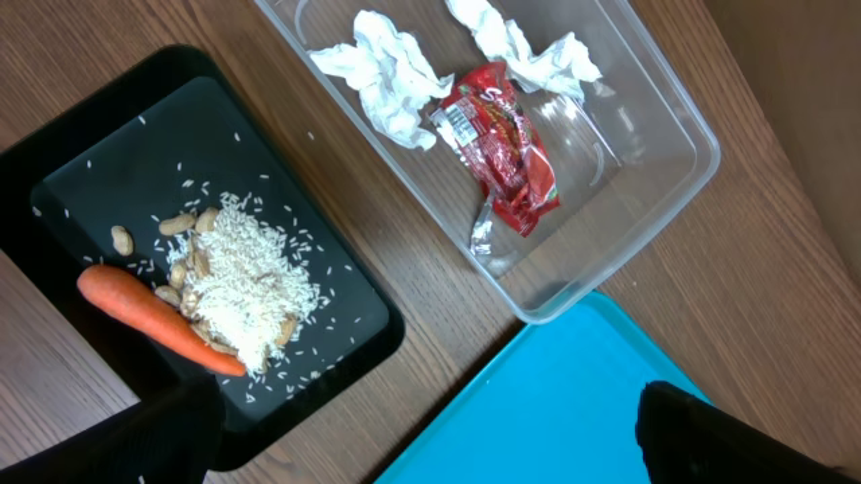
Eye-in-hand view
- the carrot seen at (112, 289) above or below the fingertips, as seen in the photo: above
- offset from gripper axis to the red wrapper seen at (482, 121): 3.9 centimetres to the right and 0.6 centimetres up
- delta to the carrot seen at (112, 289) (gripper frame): 22.8 centimetres to the left, 9.3 centimetres down and 19.0 centimetres forward
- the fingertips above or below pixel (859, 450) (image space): above
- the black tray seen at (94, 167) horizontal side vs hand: left
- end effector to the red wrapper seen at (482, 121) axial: 28.2 centimetres
